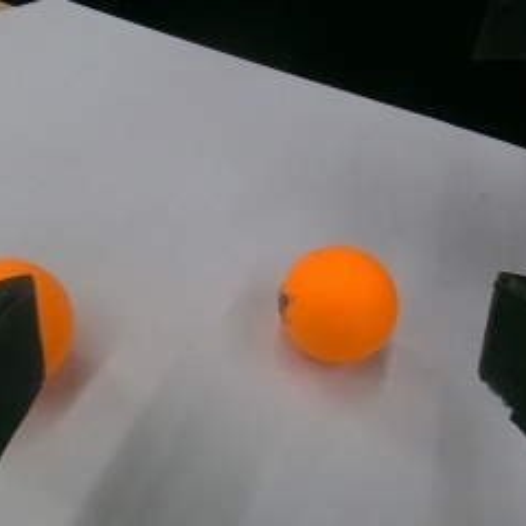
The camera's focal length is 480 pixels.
How wide is the orange ball near (340,303), so I know how far to open the claw? -> 1.5 inches
How far back from the lens is the orange ball near (340,303)? -> 5.8 inches
